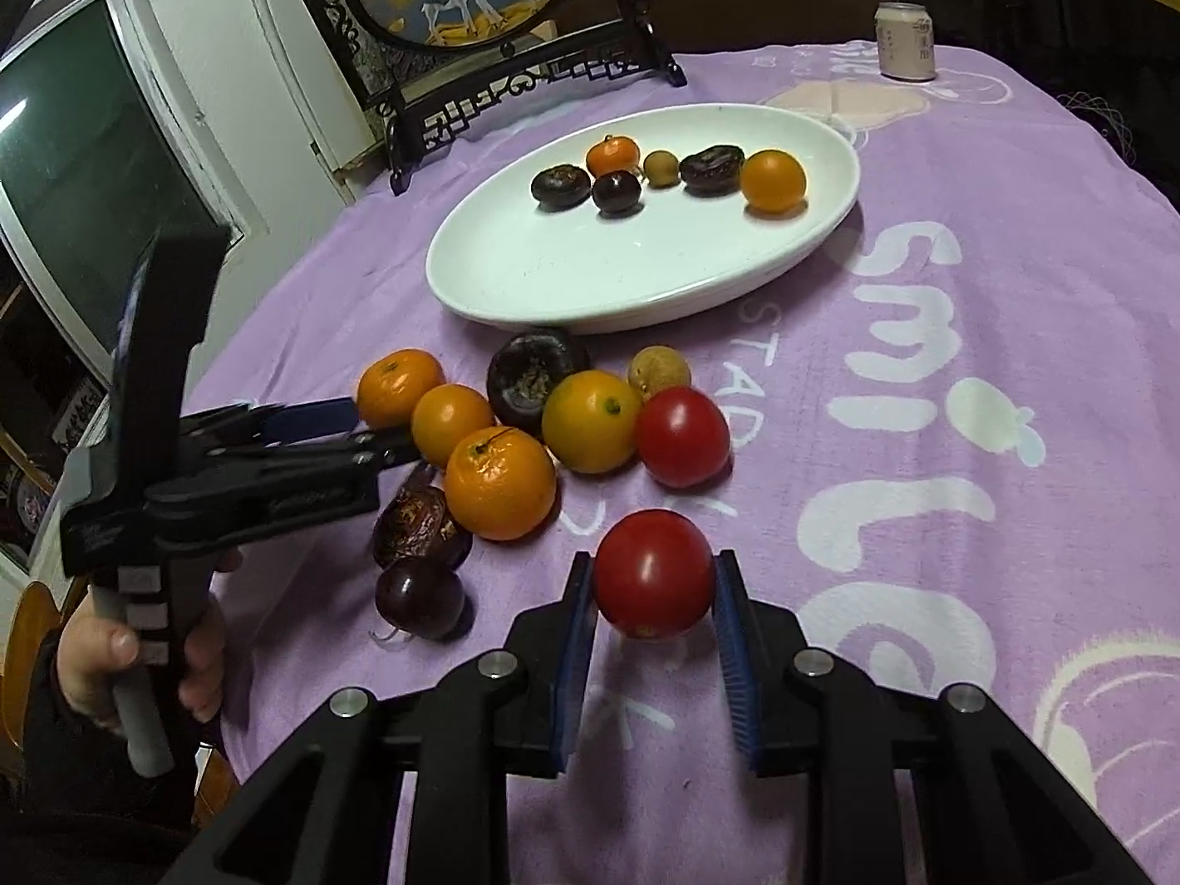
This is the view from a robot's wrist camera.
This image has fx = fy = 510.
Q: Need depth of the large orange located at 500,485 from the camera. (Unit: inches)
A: 6in
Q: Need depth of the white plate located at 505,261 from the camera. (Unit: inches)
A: 12in
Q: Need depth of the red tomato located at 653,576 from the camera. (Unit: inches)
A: 4in
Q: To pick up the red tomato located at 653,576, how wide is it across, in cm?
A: 3cm
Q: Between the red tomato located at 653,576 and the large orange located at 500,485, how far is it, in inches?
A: 3in
